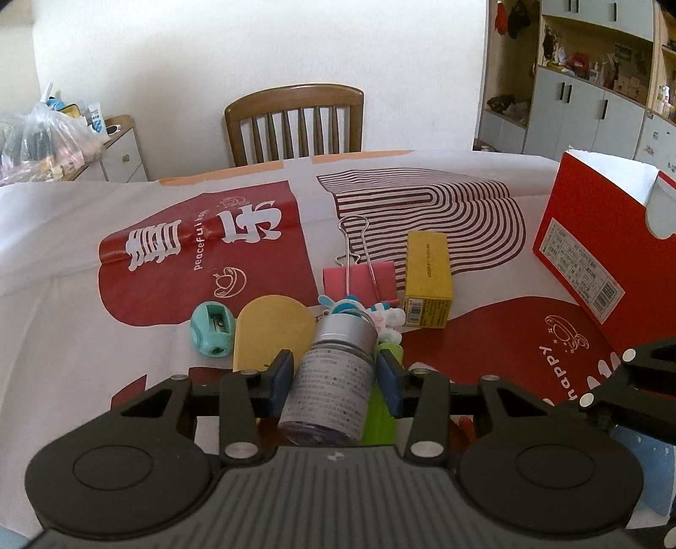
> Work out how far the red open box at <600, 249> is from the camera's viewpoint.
18.4 cm.
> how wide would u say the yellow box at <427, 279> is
3.1 cm.
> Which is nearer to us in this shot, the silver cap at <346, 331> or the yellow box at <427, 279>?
The silver cap.
